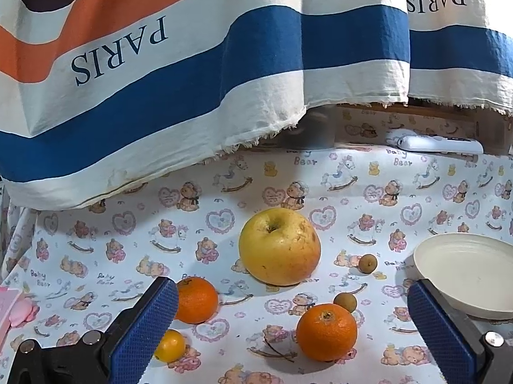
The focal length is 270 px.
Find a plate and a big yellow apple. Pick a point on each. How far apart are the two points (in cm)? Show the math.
Plate: at (485, 277), depth ~ 27.3 cm
Big yellow apple: at (278, 243), depth ~ 26.9 cm
Difference in the image plane ~ 26.8 cm
Depth difference = 27.3 - 26.9 = 0.4 cm
Total distance = sqrt(difference in the image plane**2 + depth difference**2) = sqrt(26.8**2 + 0.4**2) = 26.8 cm
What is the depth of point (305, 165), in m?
0.328
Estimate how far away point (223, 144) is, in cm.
22.9
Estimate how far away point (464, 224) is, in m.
0.384
